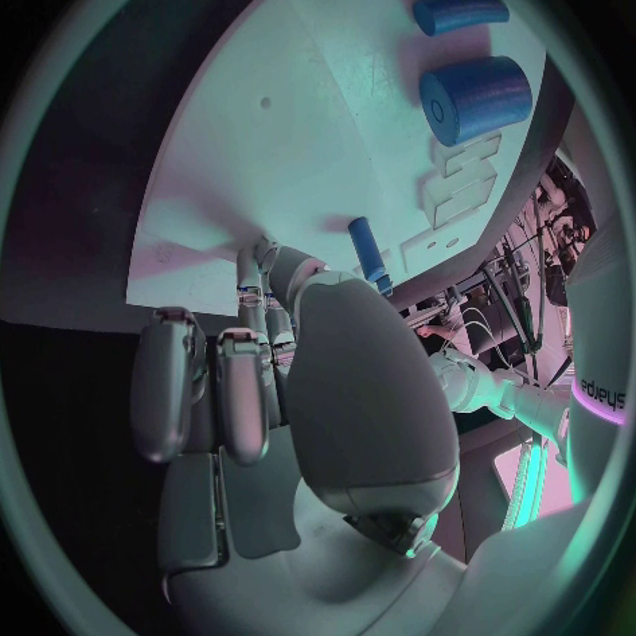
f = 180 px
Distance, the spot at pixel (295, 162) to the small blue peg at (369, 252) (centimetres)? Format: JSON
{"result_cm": 6.8}
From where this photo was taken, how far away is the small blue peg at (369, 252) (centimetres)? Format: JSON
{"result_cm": 12.2}
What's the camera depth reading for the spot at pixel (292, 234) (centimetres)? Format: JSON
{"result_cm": 13.6}
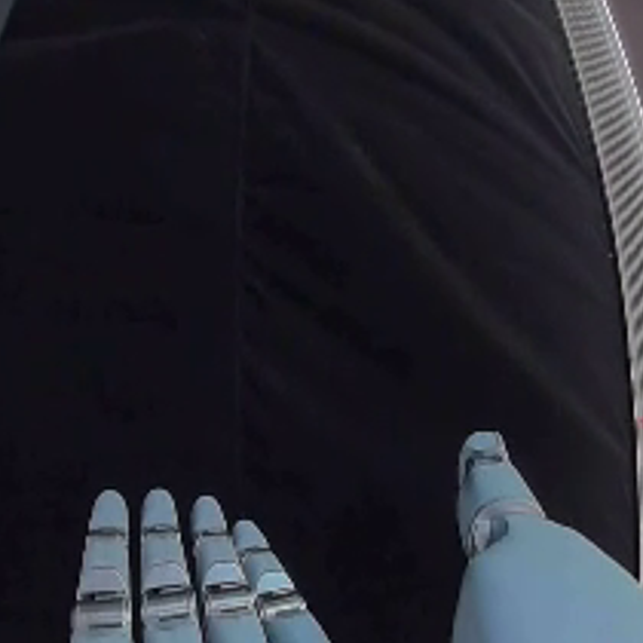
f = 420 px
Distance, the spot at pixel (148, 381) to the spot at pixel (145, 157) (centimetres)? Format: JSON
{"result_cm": 30.0}
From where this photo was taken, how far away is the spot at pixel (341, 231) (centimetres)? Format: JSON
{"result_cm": 77.9}
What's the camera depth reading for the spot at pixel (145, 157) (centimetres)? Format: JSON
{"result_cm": 65.4}
